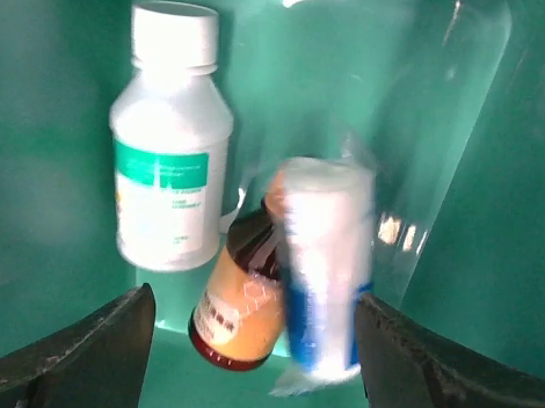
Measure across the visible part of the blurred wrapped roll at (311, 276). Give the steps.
Actual size ~ 2.9 cm
Edges: (281, 275), (368, 278)
Apparent size = sqrt((368 - 281)**2 + (278 - 275)**2) = 87 px
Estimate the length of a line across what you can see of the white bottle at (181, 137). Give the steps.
Actual size ~ 4.2 cm
Edges: (113, 137), (230, 137)
Apparent size = 230 - 113 = 117 px
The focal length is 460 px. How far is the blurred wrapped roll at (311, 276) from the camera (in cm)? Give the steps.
Depth = focal length * actual size / apparent size = 460 * 2.9 / 87 = 15.3 cm
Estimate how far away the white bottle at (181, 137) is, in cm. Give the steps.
Depth = focal length * actual size / apparent size = 460 * 4.2 / 117 = 16.5 cm
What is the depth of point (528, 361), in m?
0.121
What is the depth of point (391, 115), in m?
0.182
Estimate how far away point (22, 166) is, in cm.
13.6
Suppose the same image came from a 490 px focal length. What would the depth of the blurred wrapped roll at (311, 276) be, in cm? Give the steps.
Depth = focal length * actual size / apparent size = 490 * 2.9 / 87 = 16.3 cm
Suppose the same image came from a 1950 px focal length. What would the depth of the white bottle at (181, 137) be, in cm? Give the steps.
Depth = focal length * actual size / apparent size = 1950 * 4.2 / 117 = 70.0 cm
